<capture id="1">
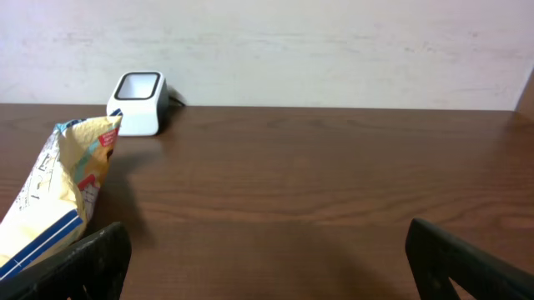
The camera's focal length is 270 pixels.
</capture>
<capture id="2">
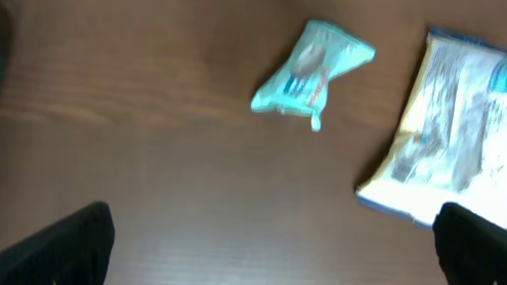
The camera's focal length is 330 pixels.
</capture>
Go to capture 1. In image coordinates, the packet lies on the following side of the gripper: left.
